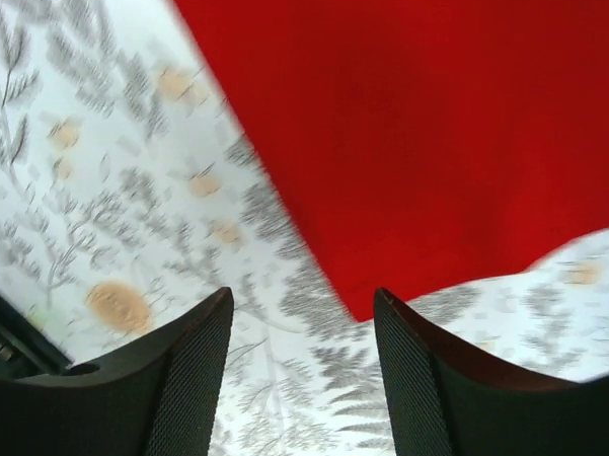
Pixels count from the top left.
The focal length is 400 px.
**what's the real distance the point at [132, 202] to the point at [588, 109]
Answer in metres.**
Approx. 0.209 metres.

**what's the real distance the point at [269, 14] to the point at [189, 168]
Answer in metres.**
Approx. 0.077 metres.

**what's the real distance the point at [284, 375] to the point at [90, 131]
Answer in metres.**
Approx. 0.185 metres.

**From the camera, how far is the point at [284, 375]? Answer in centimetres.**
Approx. 26.3 centimetres.

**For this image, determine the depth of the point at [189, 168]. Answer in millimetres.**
Approx. 189 millimetres.

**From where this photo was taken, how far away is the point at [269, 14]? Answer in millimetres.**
Approx. 152 millimetres.

